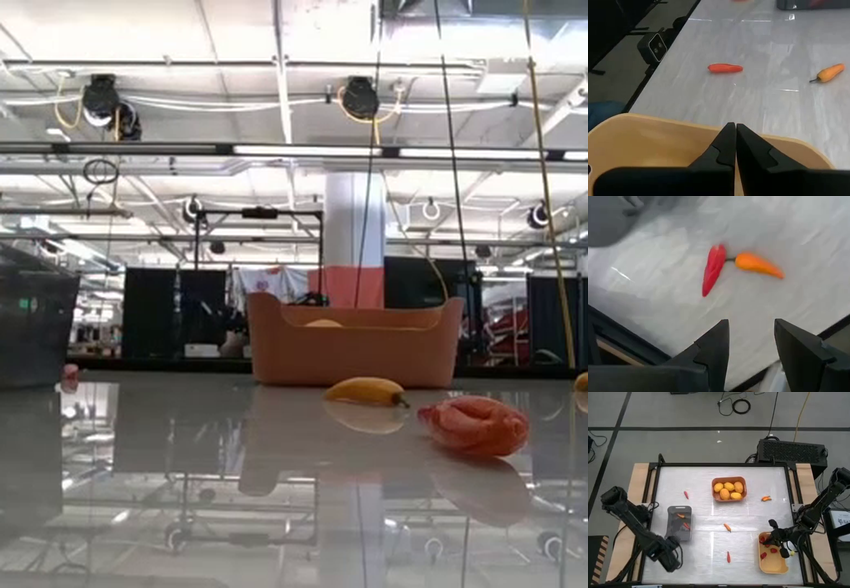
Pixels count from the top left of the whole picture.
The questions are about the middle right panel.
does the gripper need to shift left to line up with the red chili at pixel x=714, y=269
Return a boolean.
true
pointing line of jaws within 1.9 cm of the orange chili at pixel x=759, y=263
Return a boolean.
false
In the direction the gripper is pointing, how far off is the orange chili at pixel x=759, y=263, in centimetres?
7.0
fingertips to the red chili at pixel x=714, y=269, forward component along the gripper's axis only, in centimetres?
6.9
